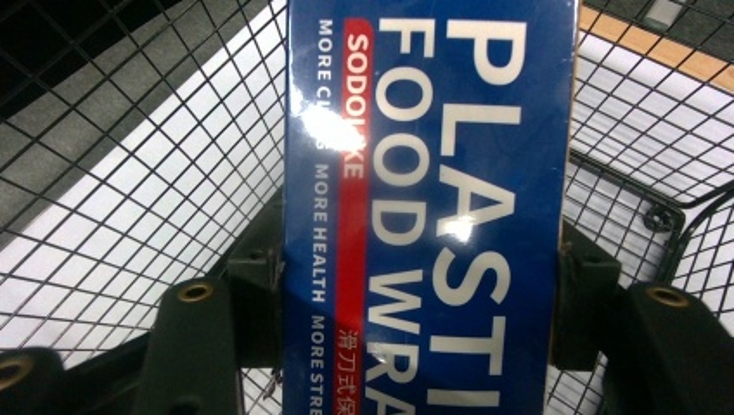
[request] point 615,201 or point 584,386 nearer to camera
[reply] point 584,386
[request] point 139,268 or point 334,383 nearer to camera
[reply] point 334,383
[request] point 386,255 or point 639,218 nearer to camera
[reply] point 386,255
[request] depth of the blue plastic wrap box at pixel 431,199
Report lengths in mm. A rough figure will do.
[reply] 62
